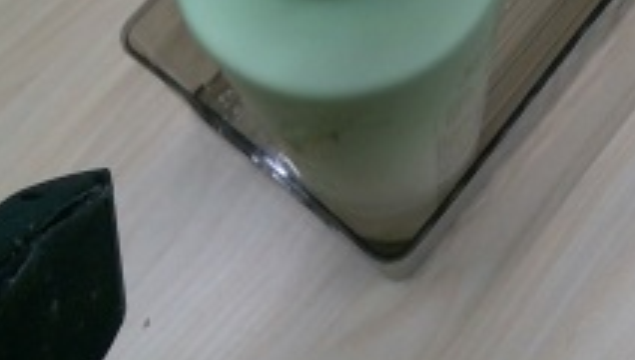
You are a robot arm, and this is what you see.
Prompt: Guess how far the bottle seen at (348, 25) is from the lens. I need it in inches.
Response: Looking through the camera, the bottle seen at (348, 25) is about 5.4in away.

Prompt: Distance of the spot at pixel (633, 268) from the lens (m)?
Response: The spot at pixel (633, 268) sits 0.290m from the camera.

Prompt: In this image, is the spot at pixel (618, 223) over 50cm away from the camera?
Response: No.

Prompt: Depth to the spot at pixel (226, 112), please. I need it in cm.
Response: Along the camera's viewing axis, the spot at pixel (226, 112) is 34.8cm out.

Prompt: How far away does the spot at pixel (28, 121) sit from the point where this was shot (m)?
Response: From the lens, the spot at pixel (28, 121) is about 0.371m away.

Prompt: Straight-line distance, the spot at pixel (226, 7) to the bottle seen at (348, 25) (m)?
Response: As the crow flies, the spot at pixel (226, 7) to the bottle seen at (348, 25) is 0.028m.

